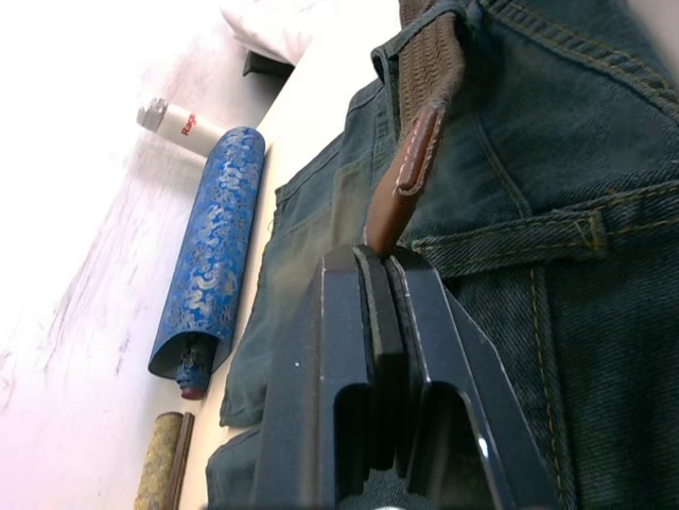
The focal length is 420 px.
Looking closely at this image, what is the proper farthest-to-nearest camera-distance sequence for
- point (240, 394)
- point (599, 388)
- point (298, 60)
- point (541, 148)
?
point (298, 60) → point (240, 394) → point (541, 148) → point (599, 388)

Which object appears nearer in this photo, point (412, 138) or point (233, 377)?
point (412, 138)

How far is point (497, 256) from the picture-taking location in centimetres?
14.8

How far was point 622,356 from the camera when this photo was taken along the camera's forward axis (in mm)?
114

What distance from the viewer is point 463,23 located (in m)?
0.207

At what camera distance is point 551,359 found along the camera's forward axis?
0.412 ft

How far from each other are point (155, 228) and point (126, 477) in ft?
1.231

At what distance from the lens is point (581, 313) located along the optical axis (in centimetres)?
12.5

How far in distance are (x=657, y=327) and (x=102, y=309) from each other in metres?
0.657

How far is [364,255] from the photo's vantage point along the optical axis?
8.3cm

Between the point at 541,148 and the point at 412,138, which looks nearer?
the point at 412,138

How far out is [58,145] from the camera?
0.691m

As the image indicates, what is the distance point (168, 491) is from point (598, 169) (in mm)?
502

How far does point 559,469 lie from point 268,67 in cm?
94.3

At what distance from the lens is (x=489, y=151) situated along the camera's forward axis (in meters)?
0.192

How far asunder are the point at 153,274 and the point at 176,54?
1.750ft

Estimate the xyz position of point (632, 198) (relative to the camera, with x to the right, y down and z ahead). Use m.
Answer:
(0.087, -0.016, 0.121)

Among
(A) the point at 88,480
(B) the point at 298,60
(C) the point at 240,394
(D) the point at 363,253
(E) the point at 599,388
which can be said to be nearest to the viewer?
(D) the point at 363,253

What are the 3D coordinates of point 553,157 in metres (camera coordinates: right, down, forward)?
(0.084, -0.038, 0.162)

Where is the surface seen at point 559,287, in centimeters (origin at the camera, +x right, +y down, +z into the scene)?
(7.1, 1.1, 13.2)

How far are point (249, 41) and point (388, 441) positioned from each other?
39.37 inches

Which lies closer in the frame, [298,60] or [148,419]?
[148,419]

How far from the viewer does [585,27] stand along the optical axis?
172mm
